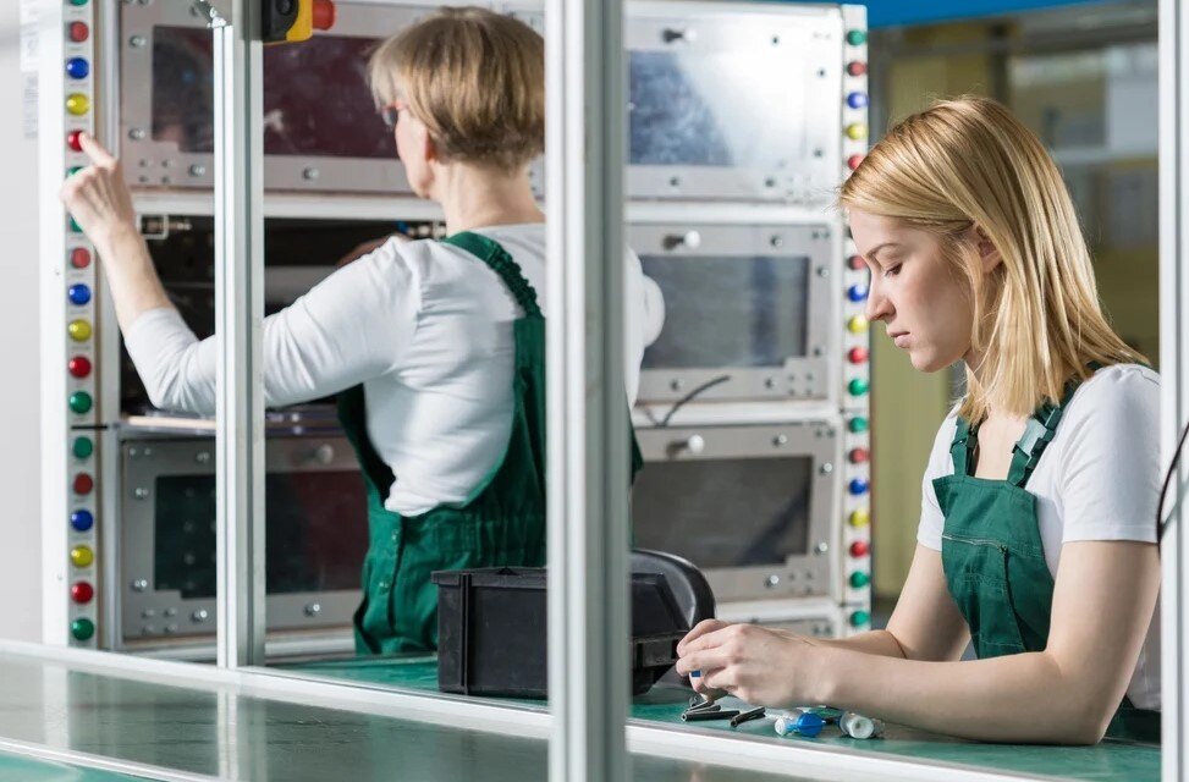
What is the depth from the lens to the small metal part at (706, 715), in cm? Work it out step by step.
Edge pixels: (680, 716), (740, 712)
Real span across the line of sight: about 5.3 cm
Span in pixels = sqrt((740 - 680)^2 + (716 - 712)^2) = 60 px
Focal length: about 3520 px
Distance from the camera = focal length * real span / span in pixels = 3520 * 5.3 / 60 = 310.9 cm
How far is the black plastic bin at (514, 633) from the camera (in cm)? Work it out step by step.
Edge pixels: (437, 613), (712, 612)
Real span across the line of sight: about 25.3 cm
Span in pixels = sqrt((712 - 437)^2 + (613 - 612)^2) = 275 px
Distance from the camera = focal length * real span / span in pixels = 3520 * 25.3 / 275 = 323.8 cm
